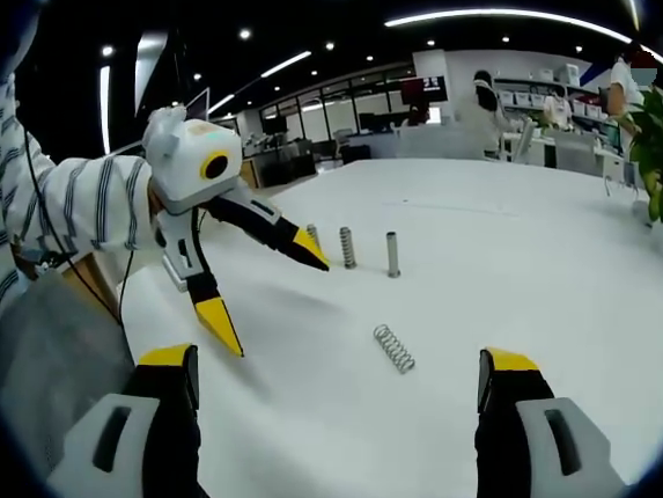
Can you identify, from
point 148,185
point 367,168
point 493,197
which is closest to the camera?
point 148,185

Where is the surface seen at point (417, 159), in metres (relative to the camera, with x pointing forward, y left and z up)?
(1.042, -0.399, 0.417)

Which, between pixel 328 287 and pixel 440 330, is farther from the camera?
pixel 328 287

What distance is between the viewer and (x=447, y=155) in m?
1.079

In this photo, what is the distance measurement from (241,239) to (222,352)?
33.3 centimetres

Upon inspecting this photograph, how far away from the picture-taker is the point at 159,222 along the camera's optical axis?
0.169 meters

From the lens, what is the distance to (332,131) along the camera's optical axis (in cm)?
541.7

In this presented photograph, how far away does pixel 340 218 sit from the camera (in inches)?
20.48

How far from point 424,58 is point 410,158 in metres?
5.307

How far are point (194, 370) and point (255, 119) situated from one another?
6.621m

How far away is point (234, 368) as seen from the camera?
0.213 meters

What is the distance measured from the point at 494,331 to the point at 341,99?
6120 millimetres

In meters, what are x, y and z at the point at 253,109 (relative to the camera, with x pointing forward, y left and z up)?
(5.336, 1.995, 3.559)

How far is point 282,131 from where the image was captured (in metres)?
4.719

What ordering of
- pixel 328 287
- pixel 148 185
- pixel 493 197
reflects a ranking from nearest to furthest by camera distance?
pixel 148 185
pixel 328 287
pixel 493 197

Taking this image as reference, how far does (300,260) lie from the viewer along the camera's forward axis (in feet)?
0.810

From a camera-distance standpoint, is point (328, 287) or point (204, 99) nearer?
point (328, 287)

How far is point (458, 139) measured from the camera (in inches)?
41.04

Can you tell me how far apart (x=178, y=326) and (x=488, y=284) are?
1.337 ft

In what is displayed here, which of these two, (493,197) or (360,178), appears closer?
(493,197)

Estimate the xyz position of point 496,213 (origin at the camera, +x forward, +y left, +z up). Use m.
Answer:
(0.404, -0.328, 0.069)

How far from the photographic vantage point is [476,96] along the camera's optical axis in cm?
171.8

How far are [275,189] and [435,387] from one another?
15.428 feet
